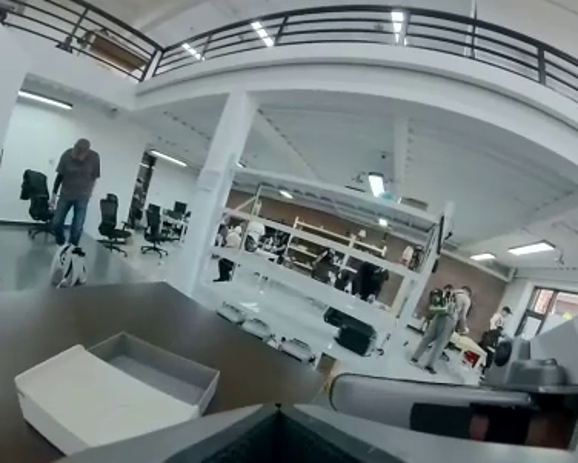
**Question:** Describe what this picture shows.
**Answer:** A wide, curved view of a bright workshop-like room with people standing around, black office chairs, a white pillar and an upper balcony, seen from over a dark table.

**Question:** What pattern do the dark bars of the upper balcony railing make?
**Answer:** Parallel horizontal lines

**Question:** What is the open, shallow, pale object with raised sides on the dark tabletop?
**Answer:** It is an open, shallow box.

**Question:** Quick one: depth of the box at x=93, y=400, in metres? No need to be exact. Format: JSON
**Answer:** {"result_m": 0.2}

